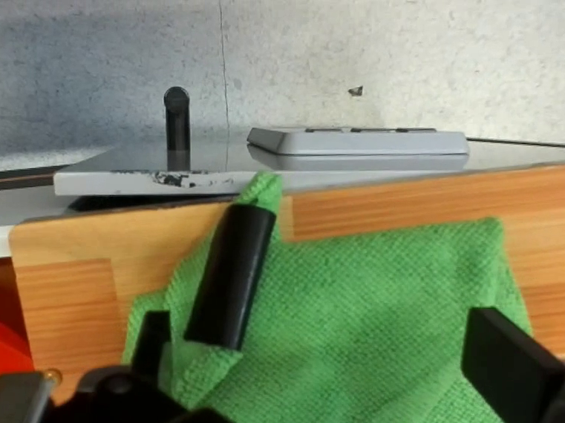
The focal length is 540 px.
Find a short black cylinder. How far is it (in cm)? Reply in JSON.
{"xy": [233, 279], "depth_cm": 19.3}
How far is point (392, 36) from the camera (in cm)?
73.5
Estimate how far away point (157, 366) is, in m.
0.125
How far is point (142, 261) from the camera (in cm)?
20.9
